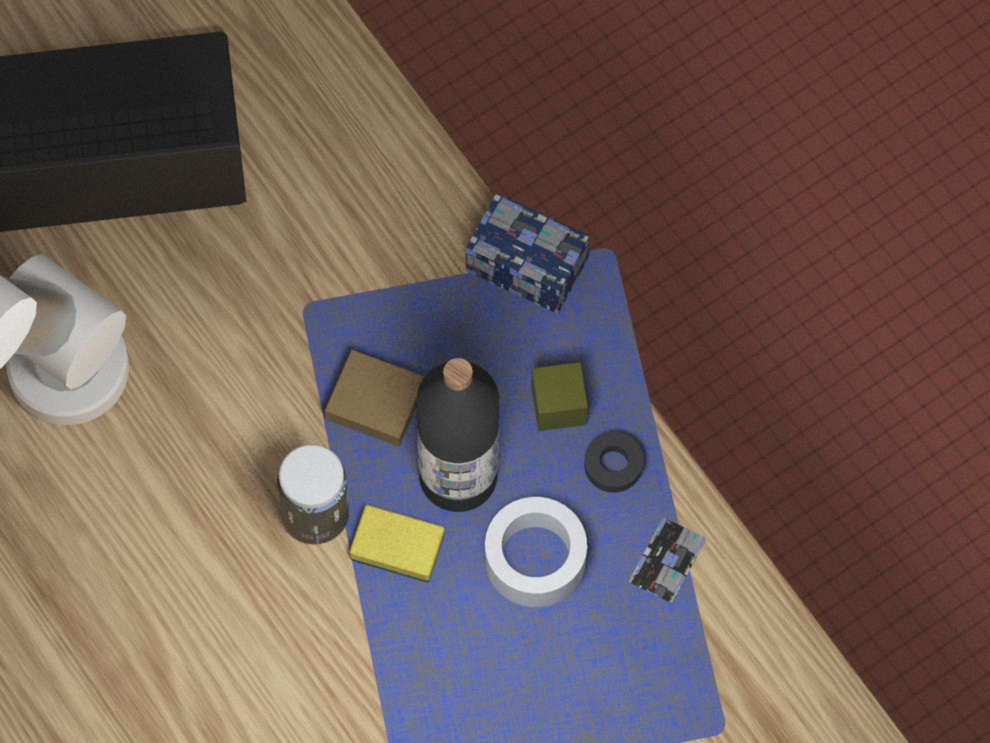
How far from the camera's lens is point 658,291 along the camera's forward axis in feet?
16.358

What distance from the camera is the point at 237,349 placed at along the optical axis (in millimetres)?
4278

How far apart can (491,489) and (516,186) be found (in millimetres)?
925

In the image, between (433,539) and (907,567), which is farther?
(907,567)

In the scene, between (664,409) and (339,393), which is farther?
(664,409)

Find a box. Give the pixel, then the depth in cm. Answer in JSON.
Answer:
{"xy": [374, 398], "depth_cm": 422.6}

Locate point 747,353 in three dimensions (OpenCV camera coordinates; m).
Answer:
(0.332, -0.023, 4.954)

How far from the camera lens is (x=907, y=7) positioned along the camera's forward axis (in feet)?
16.882

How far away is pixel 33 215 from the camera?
4.287 m

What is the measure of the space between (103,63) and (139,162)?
282mm

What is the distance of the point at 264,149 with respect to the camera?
437.2cm

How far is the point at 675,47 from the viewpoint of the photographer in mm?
5120

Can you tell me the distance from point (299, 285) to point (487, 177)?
2.574 feet

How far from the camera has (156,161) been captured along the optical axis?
415.9cm

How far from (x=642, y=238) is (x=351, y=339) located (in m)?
0.826

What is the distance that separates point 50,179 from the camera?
4173 millimetres

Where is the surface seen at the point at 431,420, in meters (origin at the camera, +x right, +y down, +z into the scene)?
(-0.068, 0.052, 3.990)

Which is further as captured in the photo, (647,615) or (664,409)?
(664,409)
